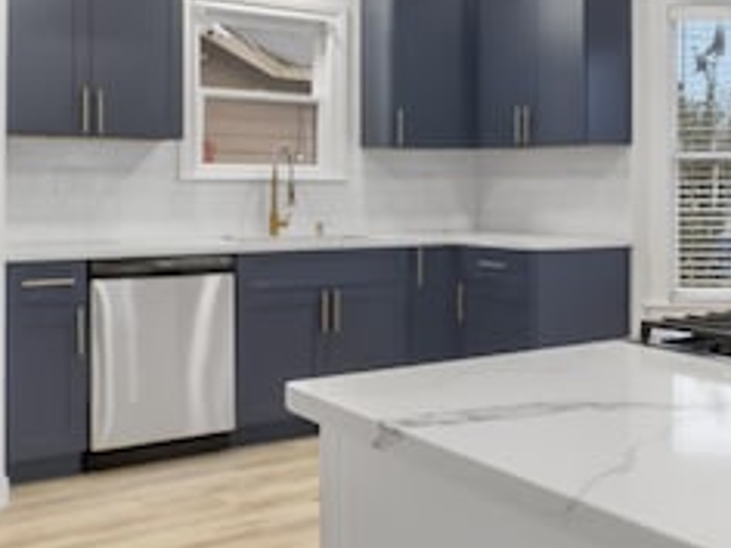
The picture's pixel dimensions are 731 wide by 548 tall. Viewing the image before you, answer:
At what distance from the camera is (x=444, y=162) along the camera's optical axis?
5541 mm

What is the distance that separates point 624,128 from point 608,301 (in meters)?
0.85

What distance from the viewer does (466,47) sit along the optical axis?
16.9 feet

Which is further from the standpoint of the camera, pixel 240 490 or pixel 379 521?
pixel 240 490

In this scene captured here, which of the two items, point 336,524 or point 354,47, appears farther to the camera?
point 354,47

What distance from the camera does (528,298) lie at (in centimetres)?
444

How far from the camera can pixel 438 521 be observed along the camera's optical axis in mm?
1024

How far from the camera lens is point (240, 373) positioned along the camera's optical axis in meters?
4.31

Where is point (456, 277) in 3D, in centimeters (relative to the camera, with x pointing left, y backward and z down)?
(-47, -488, 0)

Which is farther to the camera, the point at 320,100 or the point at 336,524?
the point at 320,100

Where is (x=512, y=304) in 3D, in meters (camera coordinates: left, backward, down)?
(-0.70, -4.55, 0.13)

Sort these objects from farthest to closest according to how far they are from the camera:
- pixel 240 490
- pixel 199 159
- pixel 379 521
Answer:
pixel 199 159, pixel 240 490, pixel 379 521

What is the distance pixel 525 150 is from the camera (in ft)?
17.1

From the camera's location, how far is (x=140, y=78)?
4.17 metres

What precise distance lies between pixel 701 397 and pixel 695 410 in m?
0.06

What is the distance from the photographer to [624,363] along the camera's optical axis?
1.30 metres

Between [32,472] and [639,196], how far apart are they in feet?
9.71

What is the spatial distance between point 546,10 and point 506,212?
124cm

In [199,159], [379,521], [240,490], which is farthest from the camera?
[199,159]

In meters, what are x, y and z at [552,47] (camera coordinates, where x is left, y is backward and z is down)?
(-0.94, -4.66, -1.14)

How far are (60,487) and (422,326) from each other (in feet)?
5.95

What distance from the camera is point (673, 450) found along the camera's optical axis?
2.94 ft

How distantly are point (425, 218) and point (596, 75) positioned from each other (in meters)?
1.40
